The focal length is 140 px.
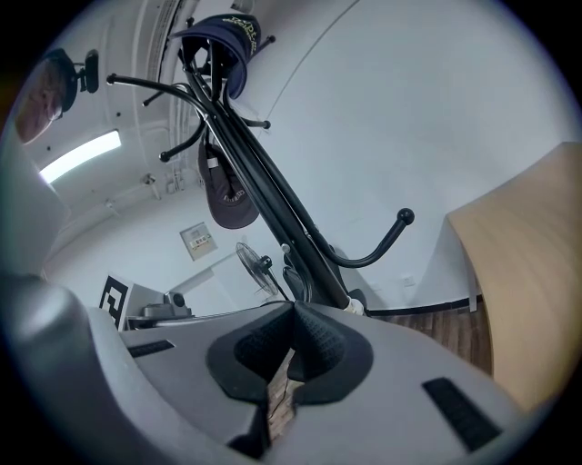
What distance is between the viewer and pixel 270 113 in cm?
101.7

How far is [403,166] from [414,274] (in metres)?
0.738

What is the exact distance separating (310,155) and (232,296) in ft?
7.727

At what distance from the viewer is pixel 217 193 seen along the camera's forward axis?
1.194 ft

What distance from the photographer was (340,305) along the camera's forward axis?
166mm

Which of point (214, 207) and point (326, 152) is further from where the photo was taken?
point (326, 152)

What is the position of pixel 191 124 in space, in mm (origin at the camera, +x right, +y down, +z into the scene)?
(-1443, -1567, 1373)

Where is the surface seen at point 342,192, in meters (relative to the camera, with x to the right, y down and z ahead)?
(0.349, -0.308, 0.929)

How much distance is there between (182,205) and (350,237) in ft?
9.176

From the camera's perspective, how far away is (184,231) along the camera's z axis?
2029mm

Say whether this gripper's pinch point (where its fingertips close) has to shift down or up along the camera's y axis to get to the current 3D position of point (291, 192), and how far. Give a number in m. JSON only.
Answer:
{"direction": "up", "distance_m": 0.107}

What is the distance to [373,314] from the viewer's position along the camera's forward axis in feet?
3.811

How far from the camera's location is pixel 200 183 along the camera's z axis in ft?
7.991

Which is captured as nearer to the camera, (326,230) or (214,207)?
(214,207)

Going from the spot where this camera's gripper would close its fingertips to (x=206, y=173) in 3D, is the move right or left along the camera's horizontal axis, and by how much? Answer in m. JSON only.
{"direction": "left", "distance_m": 0.244}

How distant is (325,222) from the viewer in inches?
44.85

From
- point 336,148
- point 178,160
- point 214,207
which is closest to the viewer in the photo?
point 214,207

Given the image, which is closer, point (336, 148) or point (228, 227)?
point (228, 227)

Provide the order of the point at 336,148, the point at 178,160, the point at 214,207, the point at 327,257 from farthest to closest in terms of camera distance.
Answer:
the point at 178,160
the point at 336,148
the point at 214,207
the point at 327,257

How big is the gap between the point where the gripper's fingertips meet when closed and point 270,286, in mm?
1785

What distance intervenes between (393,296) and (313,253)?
1.251m

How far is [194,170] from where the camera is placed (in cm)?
209.3

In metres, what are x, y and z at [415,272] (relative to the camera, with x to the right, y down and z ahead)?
(0.862, 0.261, 0.774)

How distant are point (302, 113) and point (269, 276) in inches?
68.28

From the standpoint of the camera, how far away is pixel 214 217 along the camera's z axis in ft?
1.002

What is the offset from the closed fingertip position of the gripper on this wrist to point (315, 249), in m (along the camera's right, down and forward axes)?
(0.033, -0.036, 0.060)

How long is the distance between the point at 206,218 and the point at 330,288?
9.005 feet
